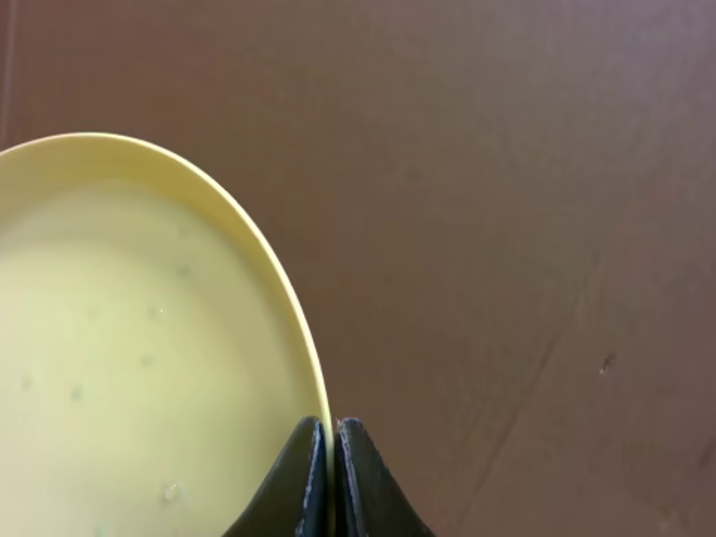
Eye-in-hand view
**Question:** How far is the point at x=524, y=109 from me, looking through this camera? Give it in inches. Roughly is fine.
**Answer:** 15 inches

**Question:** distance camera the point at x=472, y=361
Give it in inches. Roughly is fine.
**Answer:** 18 inches

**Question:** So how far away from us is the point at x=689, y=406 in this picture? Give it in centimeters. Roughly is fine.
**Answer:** 40 centimeters

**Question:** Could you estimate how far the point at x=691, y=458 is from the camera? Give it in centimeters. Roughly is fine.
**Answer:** 41 centimeters

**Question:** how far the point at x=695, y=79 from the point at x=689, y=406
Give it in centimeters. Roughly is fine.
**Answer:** 25 centimeters

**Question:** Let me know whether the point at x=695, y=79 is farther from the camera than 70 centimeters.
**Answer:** no

